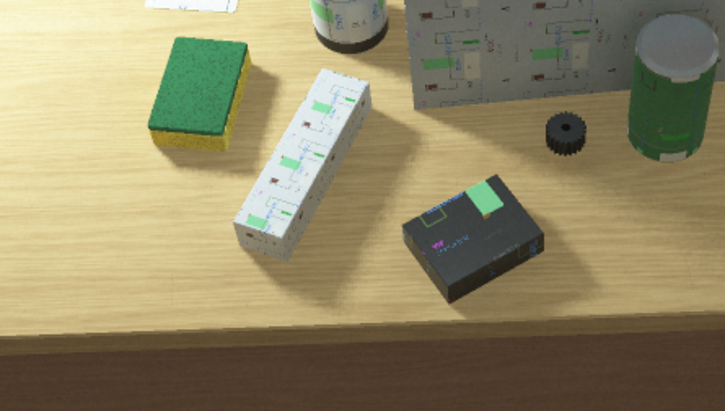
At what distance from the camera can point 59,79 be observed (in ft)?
4.295

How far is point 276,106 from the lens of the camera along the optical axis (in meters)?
1.271

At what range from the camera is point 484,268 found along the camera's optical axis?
1129 mm

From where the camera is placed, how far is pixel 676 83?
43.65 inches

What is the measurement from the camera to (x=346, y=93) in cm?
122.5

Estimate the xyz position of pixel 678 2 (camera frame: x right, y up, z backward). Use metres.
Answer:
(0.258, 0.166, -1.154)

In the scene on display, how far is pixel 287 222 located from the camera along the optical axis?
3.795 feet

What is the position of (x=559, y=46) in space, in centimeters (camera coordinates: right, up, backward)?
(16.6, 13.4, -119.3)

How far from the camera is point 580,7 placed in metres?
1.153

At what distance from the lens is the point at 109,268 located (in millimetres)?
1191

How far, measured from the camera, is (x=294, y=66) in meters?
1.295
